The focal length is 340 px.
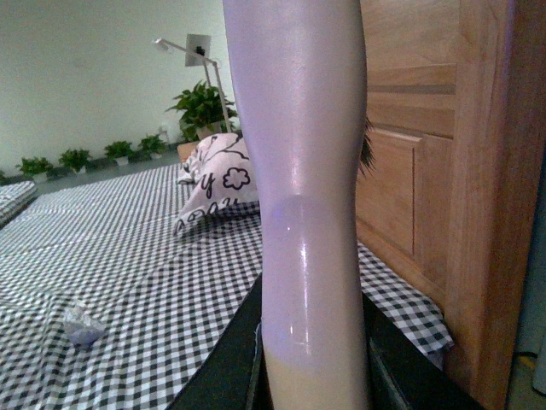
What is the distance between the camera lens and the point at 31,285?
2.647ft

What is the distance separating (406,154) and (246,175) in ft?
1.586

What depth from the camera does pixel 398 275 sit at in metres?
0.625

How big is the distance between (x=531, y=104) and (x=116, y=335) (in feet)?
2.196

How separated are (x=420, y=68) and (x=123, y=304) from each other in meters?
0.658

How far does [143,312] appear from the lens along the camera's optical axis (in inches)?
24.73

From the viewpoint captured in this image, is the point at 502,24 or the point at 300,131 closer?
the point at 300,131

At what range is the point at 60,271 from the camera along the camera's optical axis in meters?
0.857

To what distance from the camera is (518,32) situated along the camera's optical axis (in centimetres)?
32.3

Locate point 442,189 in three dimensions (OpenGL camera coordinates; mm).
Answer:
(237, 28, -473)

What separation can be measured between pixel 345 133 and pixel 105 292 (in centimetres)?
76.4

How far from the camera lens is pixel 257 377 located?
0.066 m

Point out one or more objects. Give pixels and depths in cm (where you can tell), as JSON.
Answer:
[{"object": "trash", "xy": [82, 326], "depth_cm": 58.3}, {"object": "brush", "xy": [311, 171], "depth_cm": 7.9}, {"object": "lamp", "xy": [175, 45]}]

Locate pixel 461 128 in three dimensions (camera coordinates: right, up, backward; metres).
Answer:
(0.226, 0.096, -0.404)

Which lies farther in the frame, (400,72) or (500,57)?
(400,72)

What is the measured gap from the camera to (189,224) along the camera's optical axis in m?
0.895

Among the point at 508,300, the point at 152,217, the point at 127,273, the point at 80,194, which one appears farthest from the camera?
the point at 80,194

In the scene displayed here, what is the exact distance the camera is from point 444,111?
17.31 inches
